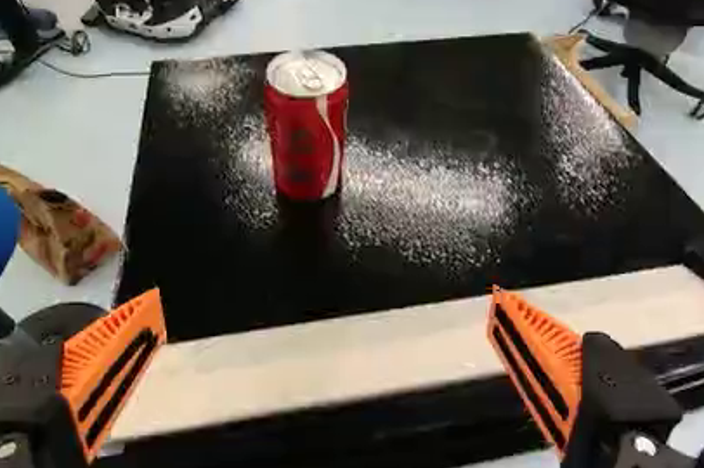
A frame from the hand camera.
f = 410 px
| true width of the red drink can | 0.056 m |
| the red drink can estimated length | 0.116 m |
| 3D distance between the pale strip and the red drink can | 0.158 m |
